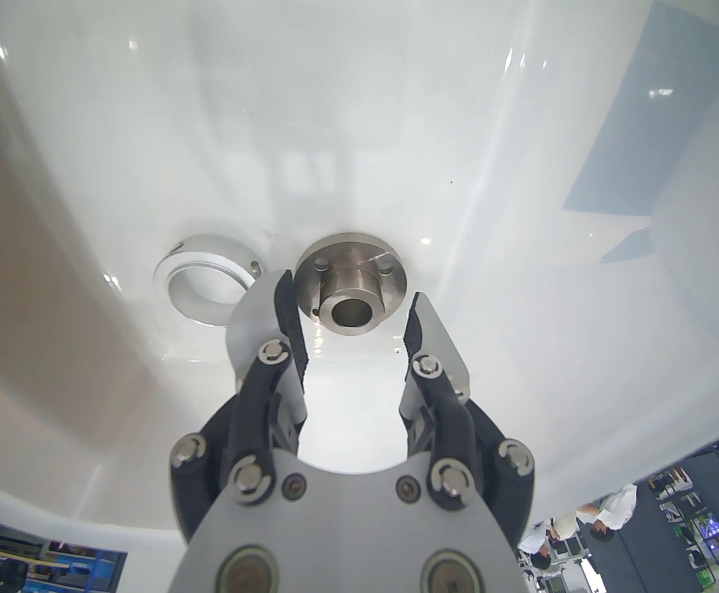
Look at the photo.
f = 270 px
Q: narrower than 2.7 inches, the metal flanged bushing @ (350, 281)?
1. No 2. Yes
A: 2.
